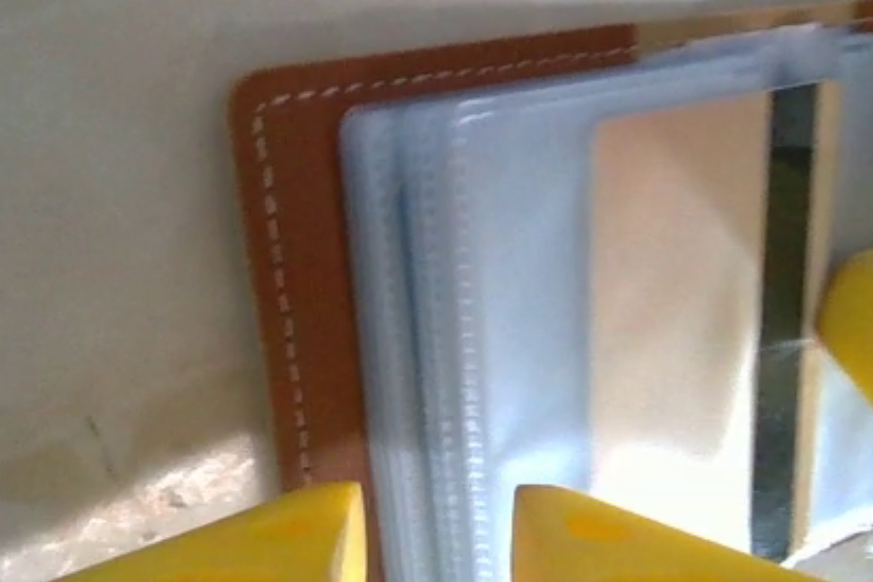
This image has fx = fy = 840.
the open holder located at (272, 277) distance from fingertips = 0.03 meters
